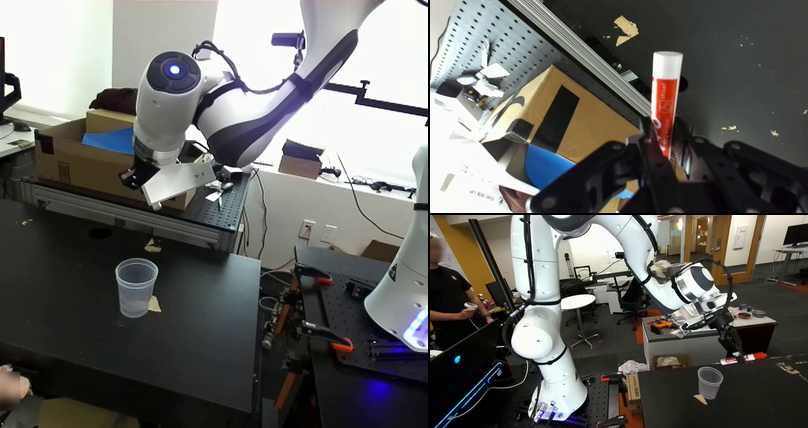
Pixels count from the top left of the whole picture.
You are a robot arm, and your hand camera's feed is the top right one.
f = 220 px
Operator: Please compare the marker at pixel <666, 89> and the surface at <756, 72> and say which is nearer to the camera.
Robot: the marker at pixel <666, 89>
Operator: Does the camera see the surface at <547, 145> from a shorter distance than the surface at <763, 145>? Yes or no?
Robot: yes
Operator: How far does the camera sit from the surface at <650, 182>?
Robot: roughly 8.7cm
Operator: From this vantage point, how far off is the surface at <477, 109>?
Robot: roughly 74.6cm
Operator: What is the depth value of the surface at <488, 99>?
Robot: roughly 67.5cm
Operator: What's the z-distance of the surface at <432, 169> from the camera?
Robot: roughly 75.8cm
